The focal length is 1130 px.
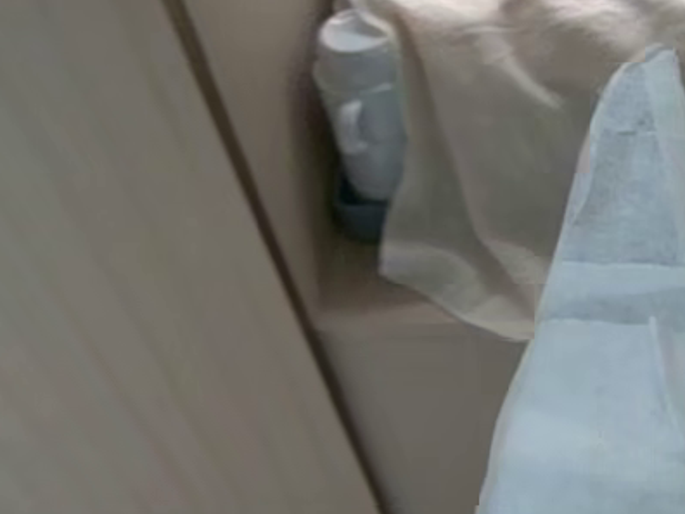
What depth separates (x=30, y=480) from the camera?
1049mm

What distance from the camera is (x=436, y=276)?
0.831 meters

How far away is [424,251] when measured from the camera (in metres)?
0.831

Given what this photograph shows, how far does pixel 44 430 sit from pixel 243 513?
0.188 m

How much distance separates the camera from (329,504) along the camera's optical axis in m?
1.026

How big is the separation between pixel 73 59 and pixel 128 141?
6.3 centimetres

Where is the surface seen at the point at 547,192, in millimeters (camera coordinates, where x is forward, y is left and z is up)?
(797, -148, 46)

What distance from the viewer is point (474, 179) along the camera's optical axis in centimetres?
80.8

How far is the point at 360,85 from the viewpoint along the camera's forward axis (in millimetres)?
789

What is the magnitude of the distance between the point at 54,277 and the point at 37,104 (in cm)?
16.3

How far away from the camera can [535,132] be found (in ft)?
2.566

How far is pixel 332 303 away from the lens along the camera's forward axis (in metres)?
0.864

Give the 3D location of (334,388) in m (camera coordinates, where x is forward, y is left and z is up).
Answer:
(0.904, 0.000, -0.100)

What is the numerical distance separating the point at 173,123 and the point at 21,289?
8.38 inches

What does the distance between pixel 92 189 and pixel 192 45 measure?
13.7 centimetres

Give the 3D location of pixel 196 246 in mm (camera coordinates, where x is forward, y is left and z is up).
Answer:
(775, 89, 9)

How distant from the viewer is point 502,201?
0.809 meters
